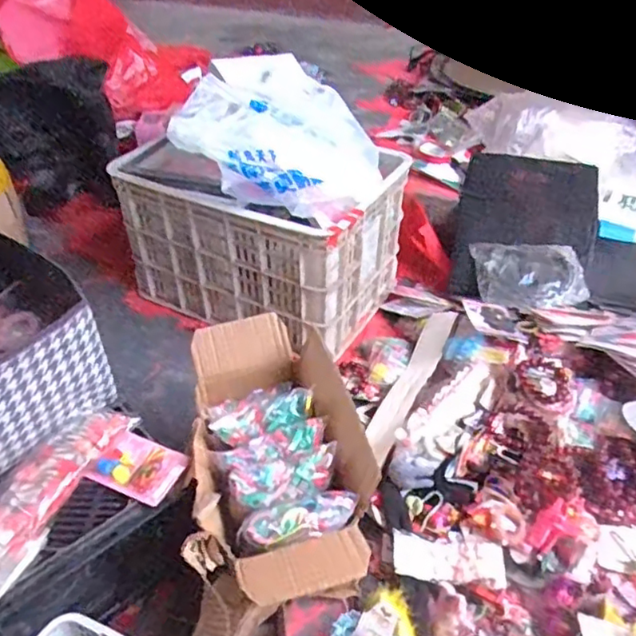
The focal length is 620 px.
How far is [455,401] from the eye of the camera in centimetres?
99.4

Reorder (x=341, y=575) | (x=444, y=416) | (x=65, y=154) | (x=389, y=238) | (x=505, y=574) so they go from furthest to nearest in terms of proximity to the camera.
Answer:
(x=65, y=154), (x=389, y=238), (x=444, y=416), (x=505, y=574), (x=341, y=575)

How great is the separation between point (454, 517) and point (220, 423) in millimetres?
385

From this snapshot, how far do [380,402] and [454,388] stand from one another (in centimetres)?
13.7

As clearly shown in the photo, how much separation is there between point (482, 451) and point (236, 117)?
676 mm

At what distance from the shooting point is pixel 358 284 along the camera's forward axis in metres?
1.18

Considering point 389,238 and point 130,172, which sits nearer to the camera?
point 130,172

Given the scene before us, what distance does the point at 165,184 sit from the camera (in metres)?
1.12

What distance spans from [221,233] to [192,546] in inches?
23.96

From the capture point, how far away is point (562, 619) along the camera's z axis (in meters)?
0.77

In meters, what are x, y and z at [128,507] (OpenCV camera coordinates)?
(-0.229, 0.229, 0.743)

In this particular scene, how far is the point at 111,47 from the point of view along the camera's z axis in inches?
69.53

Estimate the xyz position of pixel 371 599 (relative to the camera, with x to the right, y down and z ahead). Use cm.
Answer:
(6.8, 36.1, 79.1)

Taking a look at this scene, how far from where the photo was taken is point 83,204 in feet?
5.21

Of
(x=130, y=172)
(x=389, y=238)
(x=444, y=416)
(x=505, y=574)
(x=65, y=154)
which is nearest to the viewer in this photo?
(x=505, y=574)

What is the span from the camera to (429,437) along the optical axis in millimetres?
941

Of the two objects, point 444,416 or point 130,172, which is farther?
point 130,172

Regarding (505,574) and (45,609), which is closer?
(45,609)

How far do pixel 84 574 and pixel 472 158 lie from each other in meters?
1.17

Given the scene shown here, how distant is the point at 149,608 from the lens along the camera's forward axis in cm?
82.1

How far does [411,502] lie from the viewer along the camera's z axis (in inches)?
35.43

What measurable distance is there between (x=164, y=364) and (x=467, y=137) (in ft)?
2.95

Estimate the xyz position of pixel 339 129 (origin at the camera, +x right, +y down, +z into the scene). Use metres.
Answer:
(0.040, -0.354, 1.154)
